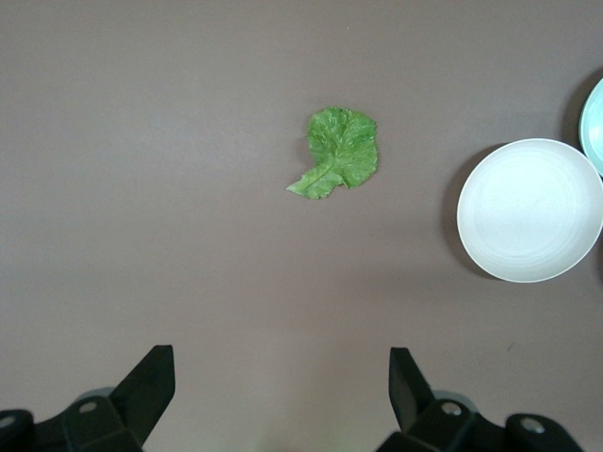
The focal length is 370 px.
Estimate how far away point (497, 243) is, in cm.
59.1
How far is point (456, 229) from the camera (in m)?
0.60
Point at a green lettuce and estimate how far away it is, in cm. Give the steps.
Location: (342, 145)
Edge pixels: (325, 196), (354, 111)
Span in pixels = sqrt((354 - 325)**2 + (196 - 111)**2) = 90 px
Physical span ~ 14.2 cm
Distance = focal length * physical span / span in pixels = 370 * 14.2 / 90 = 58.4 cm
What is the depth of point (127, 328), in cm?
65.2
